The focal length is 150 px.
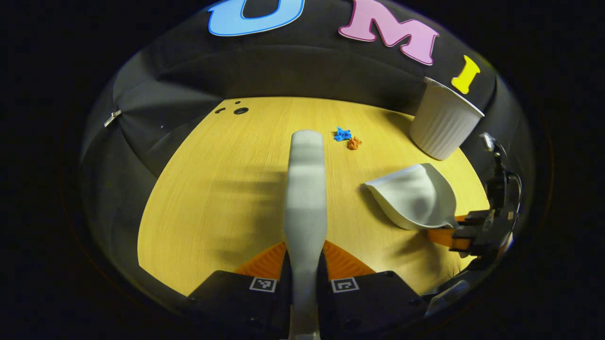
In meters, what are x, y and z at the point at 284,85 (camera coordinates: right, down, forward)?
(-0.067, -0.376, 0.478)

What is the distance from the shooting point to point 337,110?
48.3 cm

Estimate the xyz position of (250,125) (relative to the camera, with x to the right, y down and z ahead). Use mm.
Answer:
(-153, -162, 408)

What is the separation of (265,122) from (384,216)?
0.411 meters

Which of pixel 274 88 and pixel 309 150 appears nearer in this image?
pixel 309 150

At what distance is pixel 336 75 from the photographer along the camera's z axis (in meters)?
0.420

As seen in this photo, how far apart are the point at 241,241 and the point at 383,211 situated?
0.850 feet

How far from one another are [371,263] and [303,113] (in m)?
0.488

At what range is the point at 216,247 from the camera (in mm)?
199

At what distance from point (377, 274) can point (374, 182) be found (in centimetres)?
24.9

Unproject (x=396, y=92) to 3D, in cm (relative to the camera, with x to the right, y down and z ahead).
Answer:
(36.5, -36.0, 42.3)

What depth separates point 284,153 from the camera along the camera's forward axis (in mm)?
337

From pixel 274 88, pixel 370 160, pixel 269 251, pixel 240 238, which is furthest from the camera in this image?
pixel 274 88

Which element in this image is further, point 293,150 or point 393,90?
point 393,90

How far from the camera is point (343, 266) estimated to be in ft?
0.289

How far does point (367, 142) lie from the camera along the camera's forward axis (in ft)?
1.226

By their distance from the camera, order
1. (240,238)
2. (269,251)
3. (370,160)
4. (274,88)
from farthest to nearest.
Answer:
(274,88) > (370,160) > (240,238) > (269,251)

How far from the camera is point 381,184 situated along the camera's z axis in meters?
0.284

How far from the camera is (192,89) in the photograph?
1.361 ft

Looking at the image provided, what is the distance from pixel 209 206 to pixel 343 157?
1.010ft

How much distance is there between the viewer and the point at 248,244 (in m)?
0.209

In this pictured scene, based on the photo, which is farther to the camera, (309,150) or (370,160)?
(370,160)

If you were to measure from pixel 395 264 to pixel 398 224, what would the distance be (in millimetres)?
88
